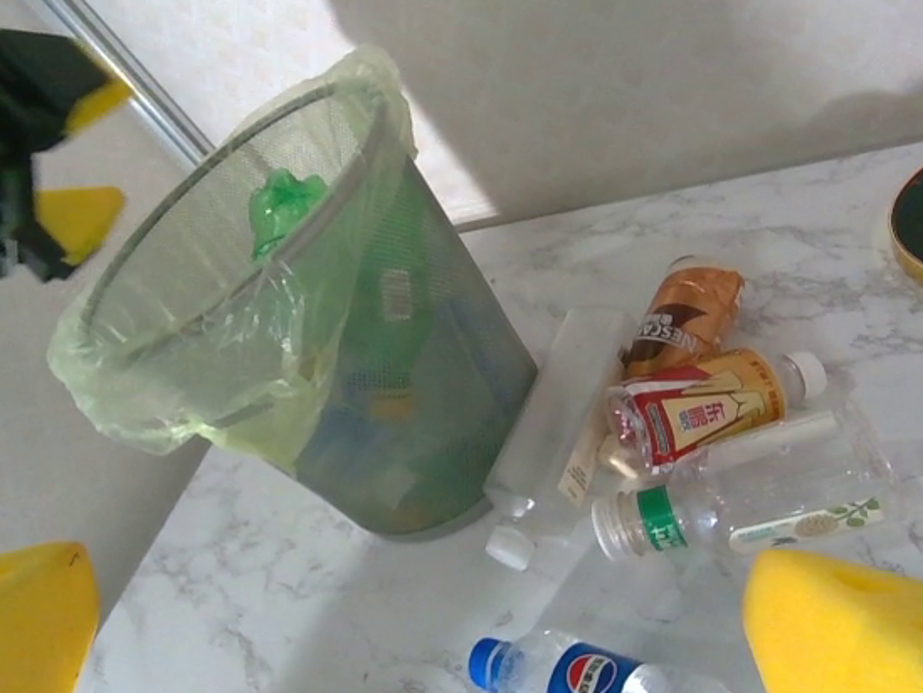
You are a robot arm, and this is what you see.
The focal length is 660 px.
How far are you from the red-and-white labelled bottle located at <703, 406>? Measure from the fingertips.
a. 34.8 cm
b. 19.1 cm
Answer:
a
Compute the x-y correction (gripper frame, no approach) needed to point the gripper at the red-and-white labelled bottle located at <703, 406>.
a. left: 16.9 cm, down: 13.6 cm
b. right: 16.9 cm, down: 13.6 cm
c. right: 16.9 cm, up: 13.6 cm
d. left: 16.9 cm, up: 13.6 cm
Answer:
b
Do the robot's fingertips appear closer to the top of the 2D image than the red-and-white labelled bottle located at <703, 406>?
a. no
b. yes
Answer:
a
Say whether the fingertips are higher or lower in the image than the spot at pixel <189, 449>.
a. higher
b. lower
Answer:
b
